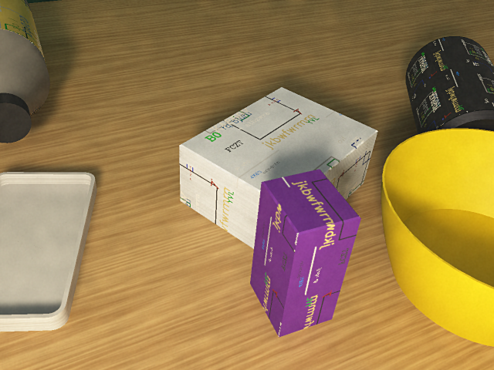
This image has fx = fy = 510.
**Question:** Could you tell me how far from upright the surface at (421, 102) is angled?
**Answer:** Approx. 12°.

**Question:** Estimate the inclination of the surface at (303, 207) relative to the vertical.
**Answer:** Approx. 90°.

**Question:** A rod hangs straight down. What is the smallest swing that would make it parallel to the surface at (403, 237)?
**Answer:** Approx. 9°.

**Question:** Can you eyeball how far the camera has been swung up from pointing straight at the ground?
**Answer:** Approx. 50°.

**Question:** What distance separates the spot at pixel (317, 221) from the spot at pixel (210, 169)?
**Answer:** Approx. 9.5 cm.

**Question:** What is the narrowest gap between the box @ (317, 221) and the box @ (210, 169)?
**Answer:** Approx. 0.8 cm.

